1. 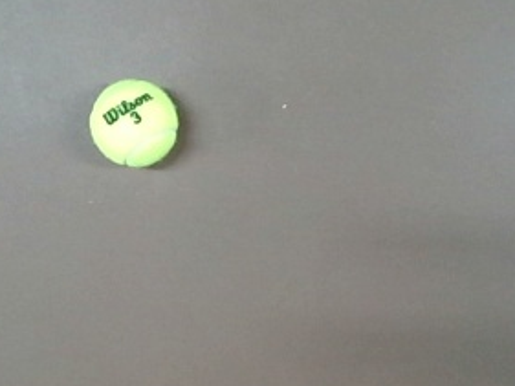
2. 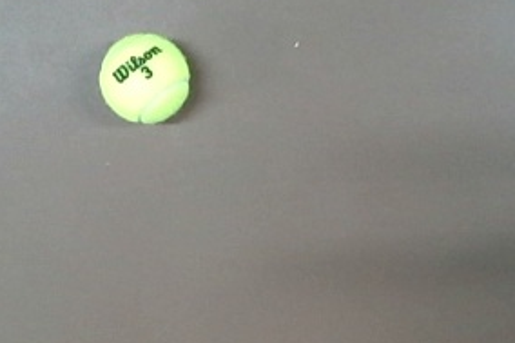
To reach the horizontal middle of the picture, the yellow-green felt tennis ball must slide right.
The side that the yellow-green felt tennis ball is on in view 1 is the left.
